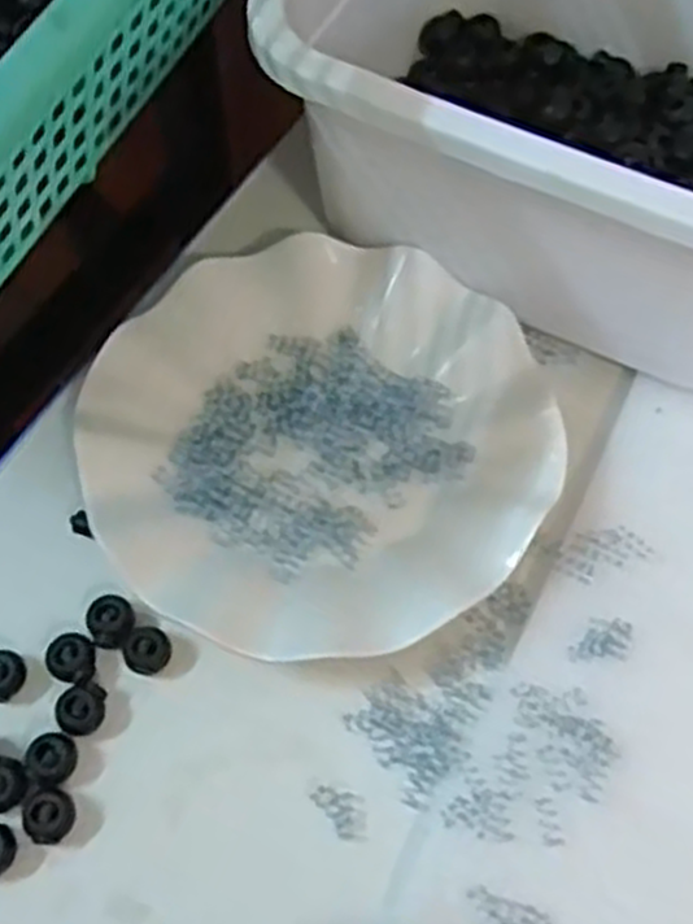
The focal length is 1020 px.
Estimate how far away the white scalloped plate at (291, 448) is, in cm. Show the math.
Edge pixels: (74, 448), (566, 448)
True size: about 19.8 cm
Size in the image = 566 - 74 = 492 px
Depth = focal length * true size / size in the image = 1020 * 19.8 / 492 = 41.0 cm
